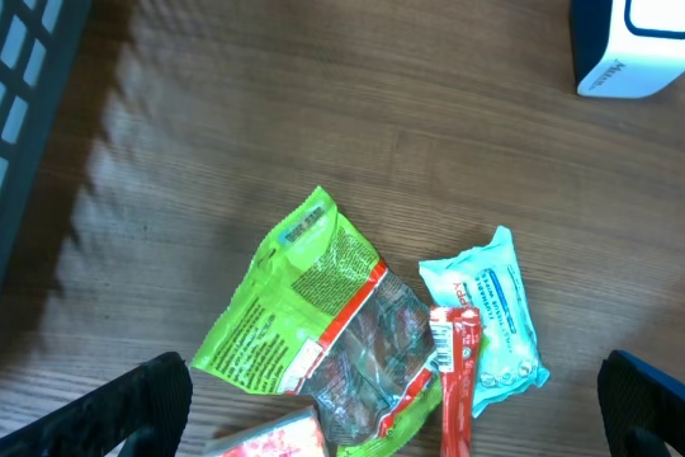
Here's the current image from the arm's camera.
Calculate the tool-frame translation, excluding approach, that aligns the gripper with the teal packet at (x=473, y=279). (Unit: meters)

Right by 0.057 meters / down by 0.095 meters

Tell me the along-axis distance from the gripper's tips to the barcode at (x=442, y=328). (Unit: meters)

0.151 meters

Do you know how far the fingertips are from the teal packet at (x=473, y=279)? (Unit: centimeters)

21.6 centimeters

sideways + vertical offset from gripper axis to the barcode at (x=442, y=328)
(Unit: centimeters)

Right by 3.1 centimeters / down by 11.1 centimeters

